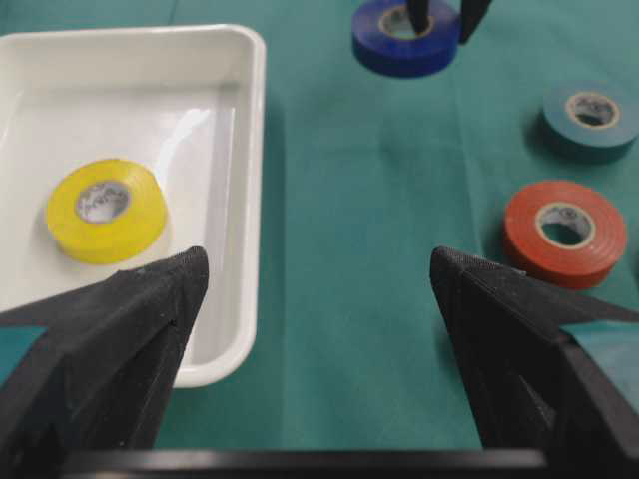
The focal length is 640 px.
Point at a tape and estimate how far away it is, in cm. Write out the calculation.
Pixel: (107, 209)
Edges: (55, 237), (158, 186)
Size in pixels = √((158 − 55)² + (237 − 186)²) = 115 px
Physical size ≈ 7.2 cm
Distance from the camera = focal length × physical size / size in pixels = 640 × 7.2 / 115 = 40.1 cm
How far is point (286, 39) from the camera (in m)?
0.543
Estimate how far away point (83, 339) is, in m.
0.096
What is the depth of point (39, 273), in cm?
40.8
